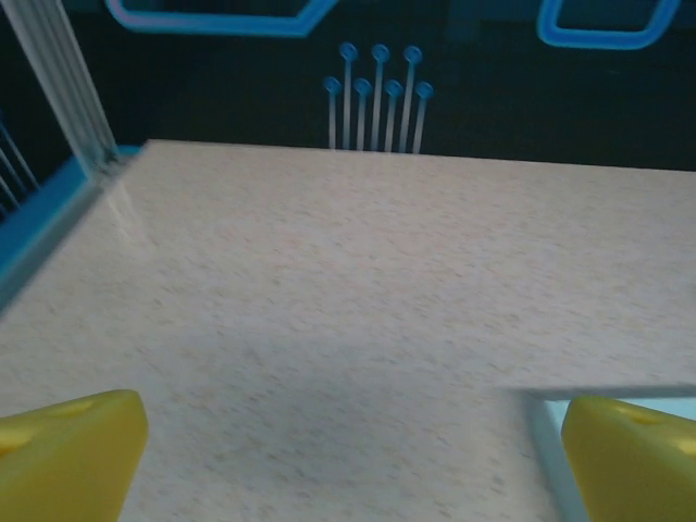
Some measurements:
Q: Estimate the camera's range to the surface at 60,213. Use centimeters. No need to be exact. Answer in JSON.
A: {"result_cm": 51}
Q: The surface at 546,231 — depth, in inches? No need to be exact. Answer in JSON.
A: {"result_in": 18}
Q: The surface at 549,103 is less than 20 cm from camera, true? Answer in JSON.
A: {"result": false}
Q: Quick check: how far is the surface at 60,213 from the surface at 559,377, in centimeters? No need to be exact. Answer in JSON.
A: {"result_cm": 56}
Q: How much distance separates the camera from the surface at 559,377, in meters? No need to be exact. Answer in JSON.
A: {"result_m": 0.32}
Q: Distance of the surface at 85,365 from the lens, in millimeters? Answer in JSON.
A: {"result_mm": 319}
